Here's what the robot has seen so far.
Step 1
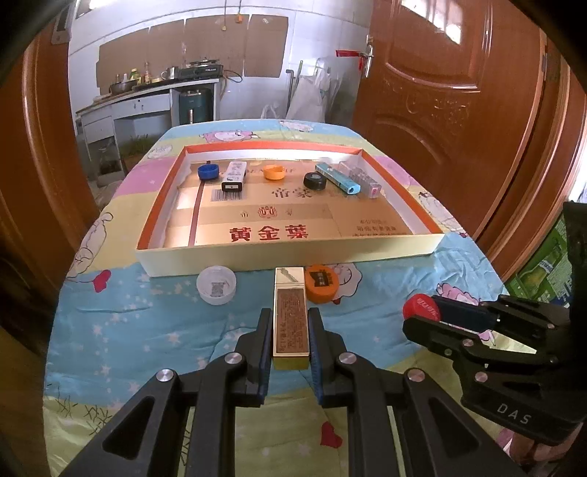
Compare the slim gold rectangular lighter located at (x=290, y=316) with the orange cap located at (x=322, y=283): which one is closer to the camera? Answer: slim gold rectangular lighter
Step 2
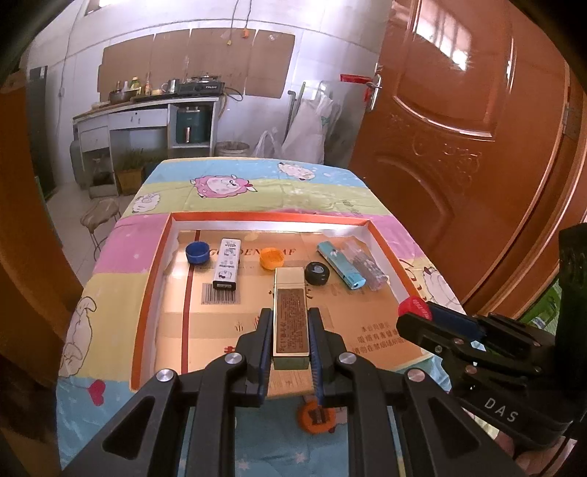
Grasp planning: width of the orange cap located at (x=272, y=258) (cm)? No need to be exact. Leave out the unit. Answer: 3
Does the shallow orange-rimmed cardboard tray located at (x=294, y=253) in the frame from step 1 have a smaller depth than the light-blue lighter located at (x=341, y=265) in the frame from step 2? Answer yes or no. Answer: Yes
